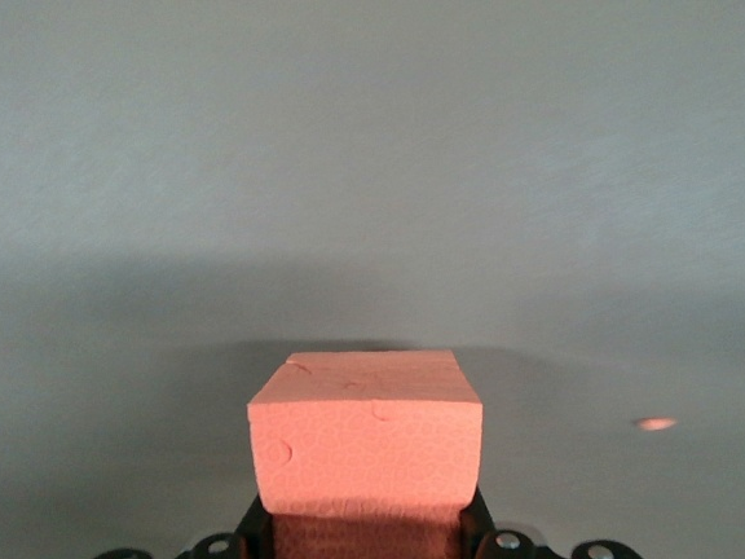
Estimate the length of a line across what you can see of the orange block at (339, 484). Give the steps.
Actual size: about 5.6 cm
Endpoints: (259, 487), (476, 481)
Size in pixels = sqrt((476 - 259)^2 + (487 - 481)^2) = 217 px
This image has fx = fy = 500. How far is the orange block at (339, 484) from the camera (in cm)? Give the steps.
Distance from the camera = focal length * actual size / size in pixels = 500 * 5.6 / 217 = 12.9 cm
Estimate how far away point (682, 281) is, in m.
0.221
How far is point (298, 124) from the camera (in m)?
0.217
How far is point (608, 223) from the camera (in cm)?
21.9
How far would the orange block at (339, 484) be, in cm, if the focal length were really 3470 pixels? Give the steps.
Distance from the camera = focal length * actual size / size in pixels = 3470 * 5.6 / 217 = 89.5 cm
